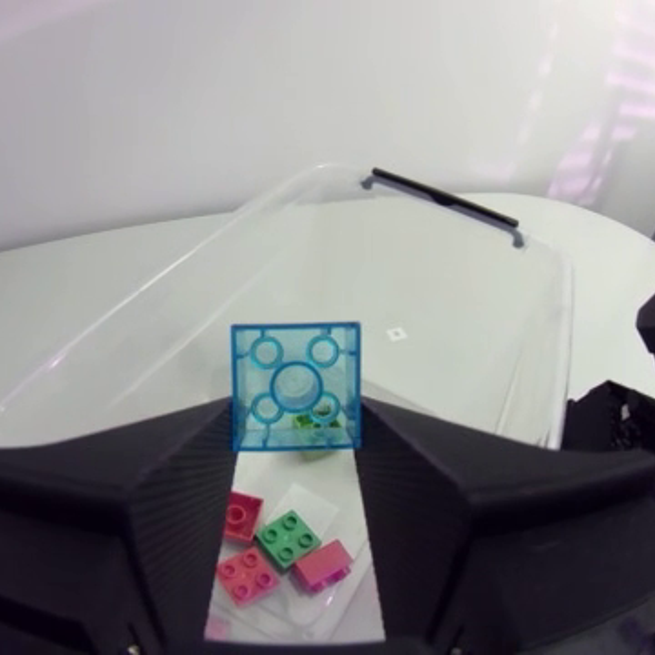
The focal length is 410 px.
> Suppose scene points in front of the lens get negative z values. Which object's z is the minimum of the two, the green brick at (286, 539) or the translucent blue brick at (295, 361)?
A: the translucent blue brick B: the green brick
B
> Should the photographer's focus distance for the translucent blue brick at (295, 361) be set nearer or farther compared with that for the green brick at (286, 539)?
A: nearer B: farther
A
